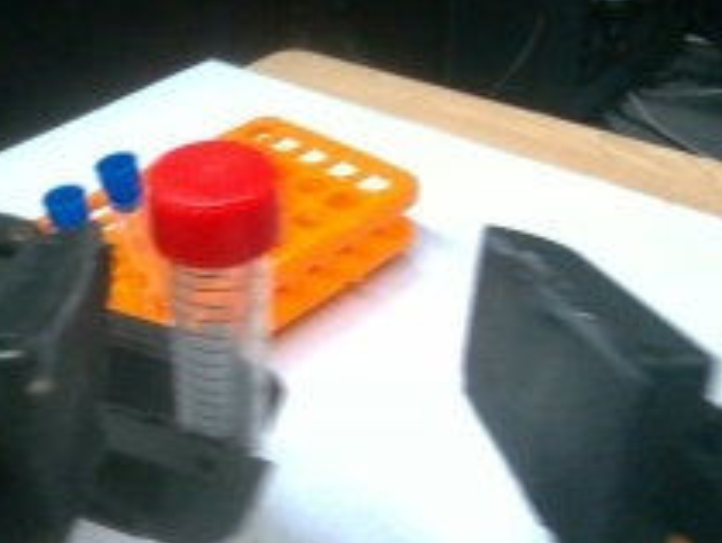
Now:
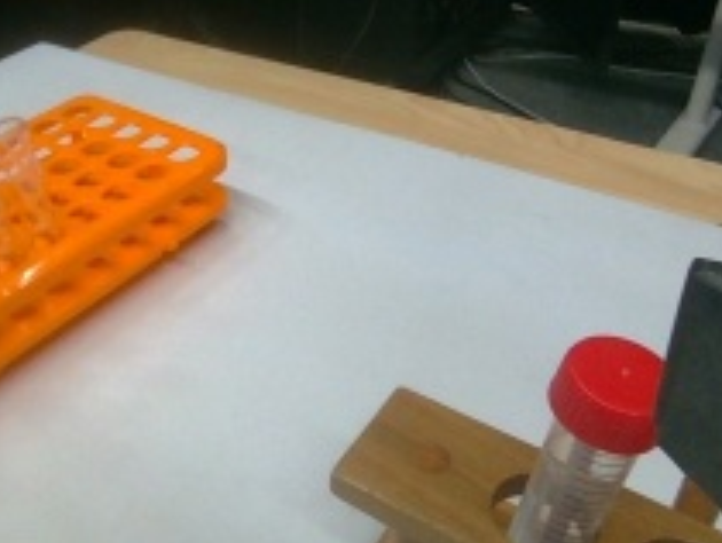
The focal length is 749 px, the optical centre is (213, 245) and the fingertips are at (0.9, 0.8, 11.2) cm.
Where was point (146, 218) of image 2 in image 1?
[333, 247]
